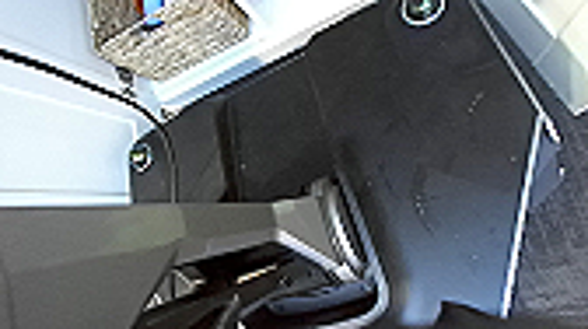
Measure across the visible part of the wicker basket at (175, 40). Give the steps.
Actual size ≈ 32.4 cm
Edges: (96, 40), (239, 40)
Apparent size = 239 − 96 = 143 px
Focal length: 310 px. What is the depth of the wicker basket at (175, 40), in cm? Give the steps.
Distance from the camera = focal length × actual size / apparent size = 310 × 32.4 / 143 = 70.2 cm
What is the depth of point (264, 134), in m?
0.529
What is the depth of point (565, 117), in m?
0.539
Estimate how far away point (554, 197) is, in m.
0.546
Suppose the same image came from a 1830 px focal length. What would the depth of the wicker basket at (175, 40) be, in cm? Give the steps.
Distance from the camera = focal length × actual size / apparent size = 1830 × 32.4 / 143 = 414.6 cm
